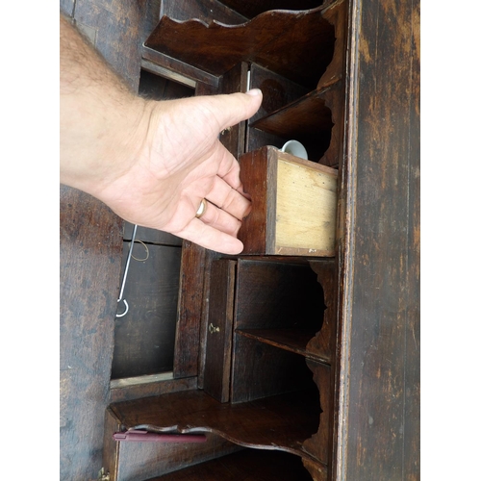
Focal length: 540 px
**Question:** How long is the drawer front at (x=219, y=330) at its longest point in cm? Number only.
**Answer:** 20.7

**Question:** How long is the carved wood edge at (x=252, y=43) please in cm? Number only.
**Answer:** 26.9

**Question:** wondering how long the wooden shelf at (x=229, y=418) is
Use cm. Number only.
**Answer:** 28.2

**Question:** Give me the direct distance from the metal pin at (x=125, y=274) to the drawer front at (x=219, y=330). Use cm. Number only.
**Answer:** 15.9

